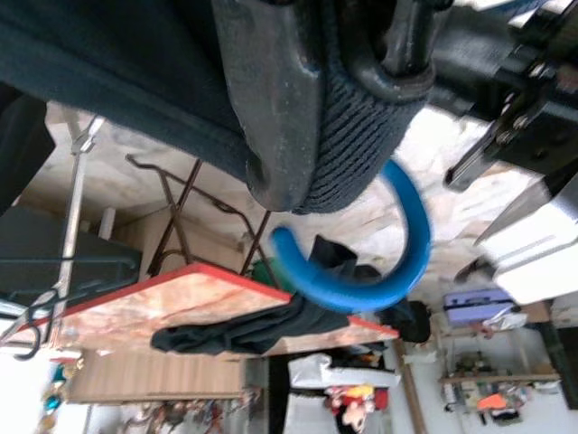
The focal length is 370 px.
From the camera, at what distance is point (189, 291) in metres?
0.82

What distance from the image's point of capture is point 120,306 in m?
0.87

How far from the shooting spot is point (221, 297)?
0.84 metres

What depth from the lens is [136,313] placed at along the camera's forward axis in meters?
0.89

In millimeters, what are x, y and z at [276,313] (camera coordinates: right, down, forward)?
(-31, 248, 902)

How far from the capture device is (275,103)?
6.9 cm

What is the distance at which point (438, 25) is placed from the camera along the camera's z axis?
7.6 centimetres

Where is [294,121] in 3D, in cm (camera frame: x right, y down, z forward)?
(0.1, -1.7, 6.9)

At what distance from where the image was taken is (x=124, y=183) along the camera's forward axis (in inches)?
48.50

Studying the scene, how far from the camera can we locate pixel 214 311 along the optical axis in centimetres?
87.9

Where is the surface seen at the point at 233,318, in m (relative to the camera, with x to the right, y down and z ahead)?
(-0.140, 0.264, 0.910)

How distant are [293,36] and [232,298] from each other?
809 millimetres

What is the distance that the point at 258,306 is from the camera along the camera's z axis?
88.7 centimetres
